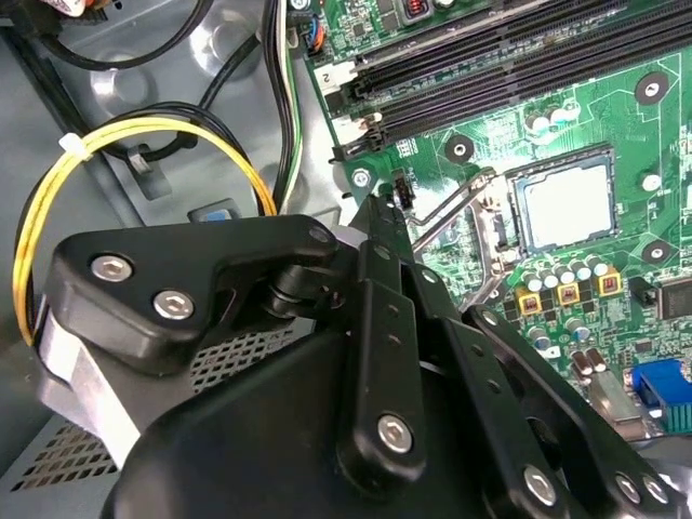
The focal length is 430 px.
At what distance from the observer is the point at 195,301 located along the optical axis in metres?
0.075

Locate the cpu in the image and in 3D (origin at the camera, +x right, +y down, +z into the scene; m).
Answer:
(562, 205), at (0.092, -0.022, 0.179)

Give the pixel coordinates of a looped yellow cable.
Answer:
[141,124]

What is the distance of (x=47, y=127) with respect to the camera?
17.7cm

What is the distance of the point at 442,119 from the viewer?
169 millimetres

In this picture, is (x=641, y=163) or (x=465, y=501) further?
(x=641, y=163)

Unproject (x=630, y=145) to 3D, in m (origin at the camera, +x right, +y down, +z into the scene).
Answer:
(0.116, -0.045, 0.172)

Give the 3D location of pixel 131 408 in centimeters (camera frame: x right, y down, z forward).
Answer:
(-3.2, 2.3, 6.5)

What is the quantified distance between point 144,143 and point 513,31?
0.528 feet

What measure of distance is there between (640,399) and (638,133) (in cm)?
14.2

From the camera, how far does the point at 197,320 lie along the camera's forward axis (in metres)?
0.072

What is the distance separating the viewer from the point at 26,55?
17.1 cm

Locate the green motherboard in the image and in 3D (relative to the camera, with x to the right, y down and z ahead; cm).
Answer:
[604, 97], at (10.1, -6.2, 16.5)

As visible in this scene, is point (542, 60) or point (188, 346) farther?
point (542, 60)

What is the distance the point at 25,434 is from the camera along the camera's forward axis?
131 mm

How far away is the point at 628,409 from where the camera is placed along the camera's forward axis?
20.3 cm

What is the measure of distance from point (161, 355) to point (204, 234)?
1.27 inches

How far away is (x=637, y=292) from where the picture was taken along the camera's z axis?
0.645 feet

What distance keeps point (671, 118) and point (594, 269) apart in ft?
0.221
